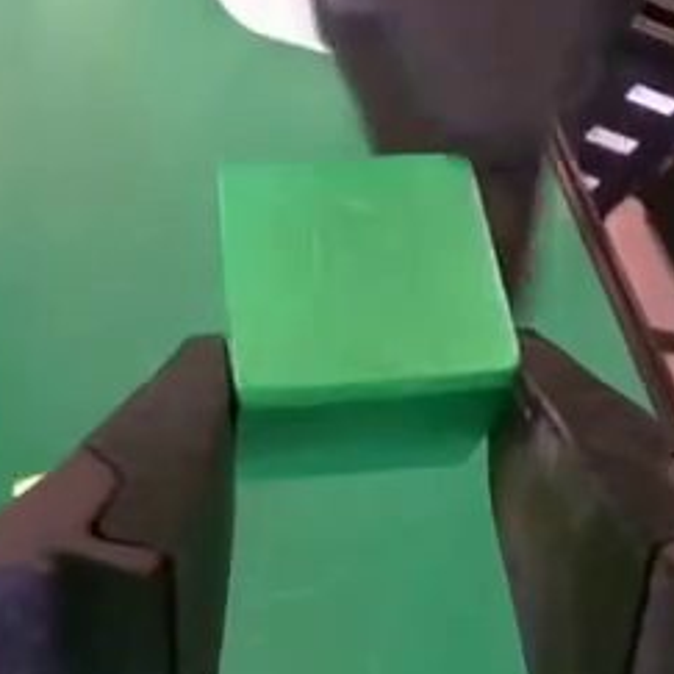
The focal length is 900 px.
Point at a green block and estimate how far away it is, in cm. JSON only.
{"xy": [370, 331], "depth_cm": 9.3}
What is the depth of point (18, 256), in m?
0.271
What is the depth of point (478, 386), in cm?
9.2
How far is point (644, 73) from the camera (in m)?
0.628
